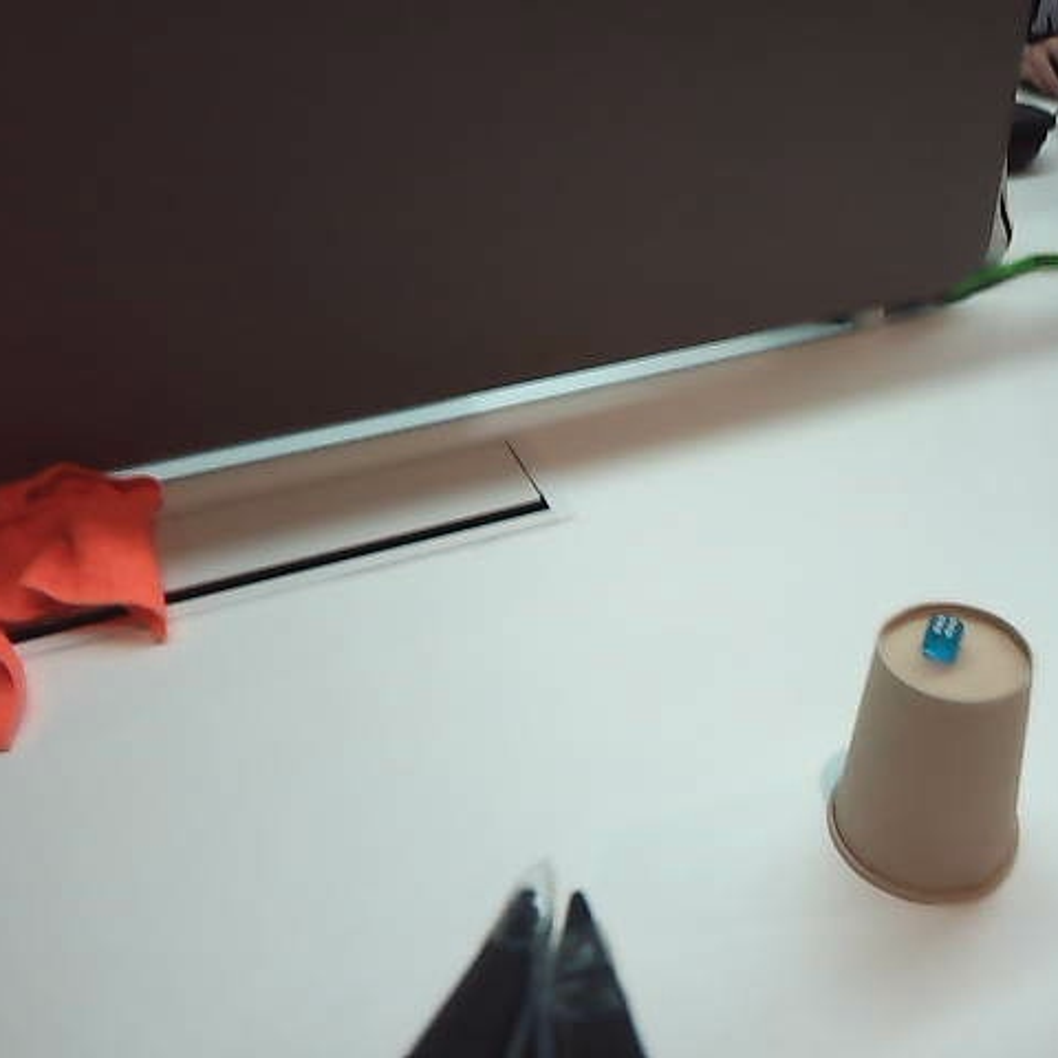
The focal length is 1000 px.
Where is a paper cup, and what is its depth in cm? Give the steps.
Position in the image: (922, 814)
Opposite edges: (852, 745), (1021, 759)
Size in pixels = √((1021 − 852)² + (759 − 745)²) = 170 px
Physical size ≈ 5.8 cm
Depth = focal length × physical size ÷ size in pixels = 1000 × 5.8 ÷ 170 = 34.1 cm
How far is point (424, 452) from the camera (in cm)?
65.5
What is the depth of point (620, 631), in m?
0.502
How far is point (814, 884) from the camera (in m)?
0.378
